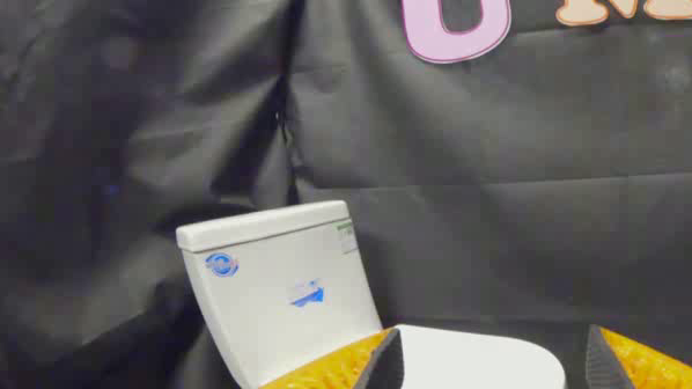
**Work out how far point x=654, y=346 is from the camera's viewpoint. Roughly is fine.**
Approx. 58 centimeters.

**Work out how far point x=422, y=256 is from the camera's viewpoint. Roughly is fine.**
Approx. 87 centimeters.

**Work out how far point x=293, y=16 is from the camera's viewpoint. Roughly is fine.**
Approx. 99 centimeters.

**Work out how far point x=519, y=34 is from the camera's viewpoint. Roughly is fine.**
Approx. 67 centimeters.

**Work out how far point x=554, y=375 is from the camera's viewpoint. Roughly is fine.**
Approx. 40 centimeters.

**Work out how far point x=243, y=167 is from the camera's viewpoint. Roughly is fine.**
Approx. 92 centimeters.

